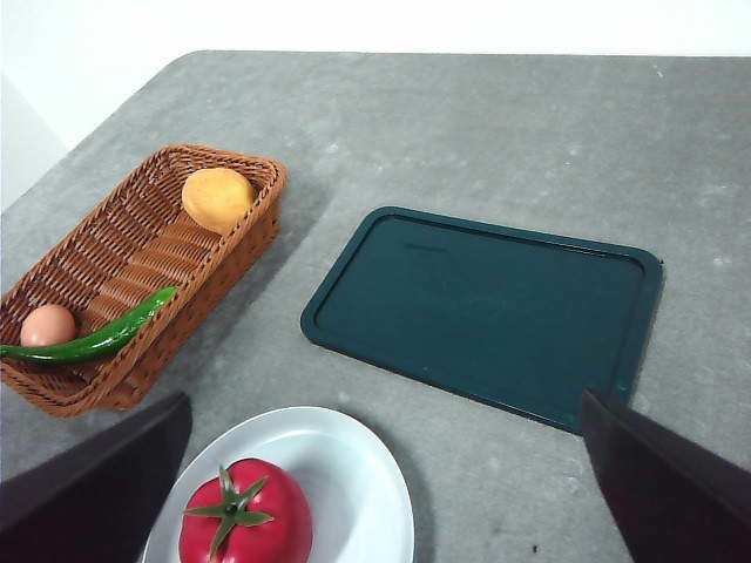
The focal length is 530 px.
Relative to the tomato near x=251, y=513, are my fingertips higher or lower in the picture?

higher

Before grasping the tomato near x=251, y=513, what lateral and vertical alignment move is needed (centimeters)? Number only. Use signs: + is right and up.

-7.8, -16.6

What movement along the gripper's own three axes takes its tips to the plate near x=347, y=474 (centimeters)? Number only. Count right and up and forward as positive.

-2.6, -18.7, 18.9

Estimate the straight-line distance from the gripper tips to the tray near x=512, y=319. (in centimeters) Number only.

31.0

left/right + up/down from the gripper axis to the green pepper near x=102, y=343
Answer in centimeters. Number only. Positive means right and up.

-24.8, -14.9

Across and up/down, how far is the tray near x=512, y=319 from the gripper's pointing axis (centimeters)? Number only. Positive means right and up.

10.0, -10.8

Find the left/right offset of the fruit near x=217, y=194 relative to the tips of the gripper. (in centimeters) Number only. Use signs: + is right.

-15.9

